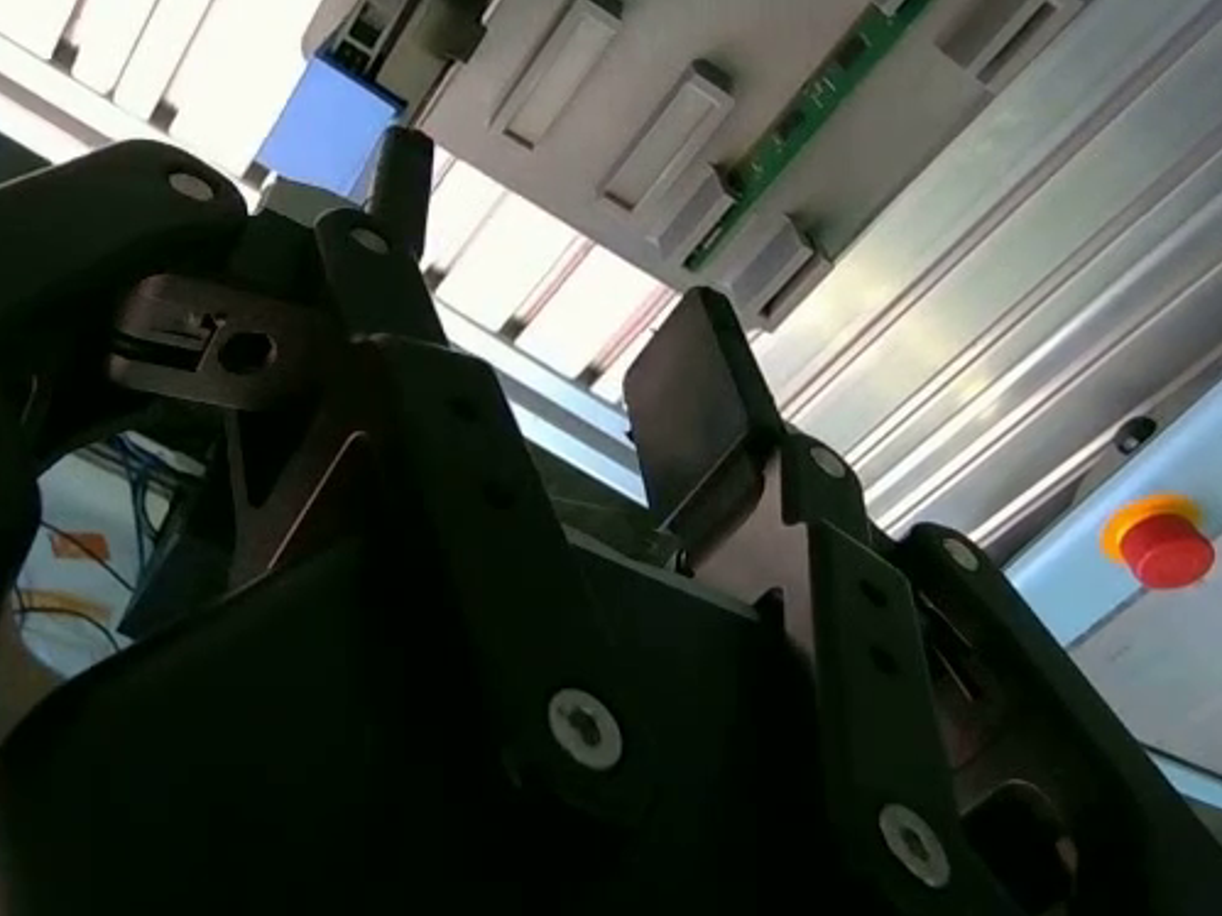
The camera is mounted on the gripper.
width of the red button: 2.8cm
